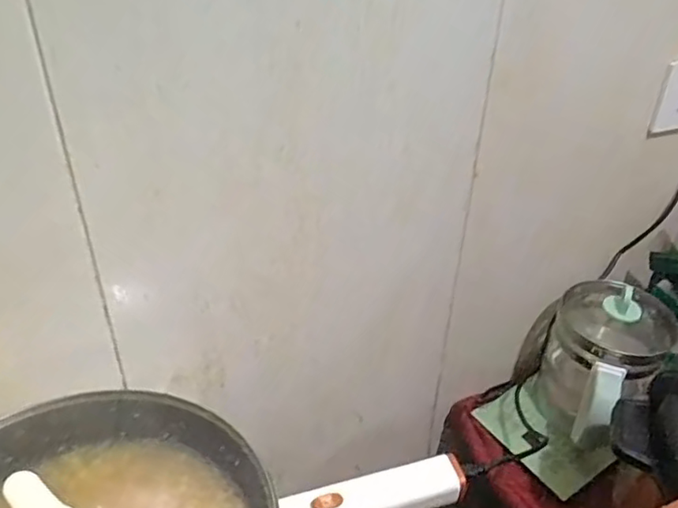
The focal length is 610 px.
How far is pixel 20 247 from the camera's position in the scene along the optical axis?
0.554 m

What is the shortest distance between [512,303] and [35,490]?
657 mm

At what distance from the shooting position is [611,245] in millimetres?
846

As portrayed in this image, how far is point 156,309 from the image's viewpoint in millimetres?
630

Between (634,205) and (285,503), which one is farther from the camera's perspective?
(634,205)

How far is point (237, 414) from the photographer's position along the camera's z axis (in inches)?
29.00

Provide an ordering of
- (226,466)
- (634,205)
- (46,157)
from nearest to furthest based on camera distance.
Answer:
1. (46,157)
2. (226,466)
3. (634,205)

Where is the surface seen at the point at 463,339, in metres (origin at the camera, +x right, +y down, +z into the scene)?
(0.188, 0.129, 0.902)

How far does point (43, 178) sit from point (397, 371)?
1.534 ft

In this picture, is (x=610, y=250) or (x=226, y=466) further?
(x=610, y=250)

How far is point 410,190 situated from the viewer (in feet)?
2.246

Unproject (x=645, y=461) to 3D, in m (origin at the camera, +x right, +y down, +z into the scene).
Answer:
(0.291, 0.197, 0.556)

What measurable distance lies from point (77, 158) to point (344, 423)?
476mm

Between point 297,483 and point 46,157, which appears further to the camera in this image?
point 297,483

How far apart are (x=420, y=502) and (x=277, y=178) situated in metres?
0.325

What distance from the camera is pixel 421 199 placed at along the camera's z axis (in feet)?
2.259

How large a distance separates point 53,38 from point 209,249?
0.720ft

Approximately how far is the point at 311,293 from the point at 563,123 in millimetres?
361

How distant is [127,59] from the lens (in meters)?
0.500

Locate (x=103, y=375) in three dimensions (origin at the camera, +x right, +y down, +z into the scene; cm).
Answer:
(-23.9, 12.4, 65.0)

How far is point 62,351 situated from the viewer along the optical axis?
624 millimetres

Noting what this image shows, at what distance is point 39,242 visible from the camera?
21.89 inches

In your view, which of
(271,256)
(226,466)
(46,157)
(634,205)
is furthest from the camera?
(634,205)
